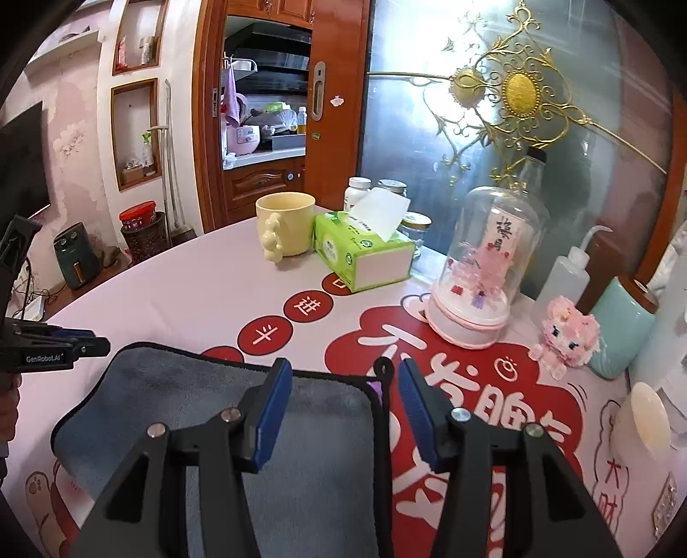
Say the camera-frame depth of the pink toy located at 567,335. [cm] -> About 22.3 cm
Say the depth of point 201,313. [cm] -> About 29.2 cm
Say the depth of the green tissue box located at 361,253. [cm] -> About 31.3 cm
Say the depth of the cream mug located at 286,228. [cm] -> About 35.8 cm
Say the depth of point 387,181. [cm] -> About 41.3 cm
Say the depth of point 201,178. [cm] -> About 95.8 cm
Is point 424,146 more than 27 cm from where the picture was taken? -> Yes
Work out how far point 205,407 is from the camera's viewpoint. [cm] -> About 18.9 cm
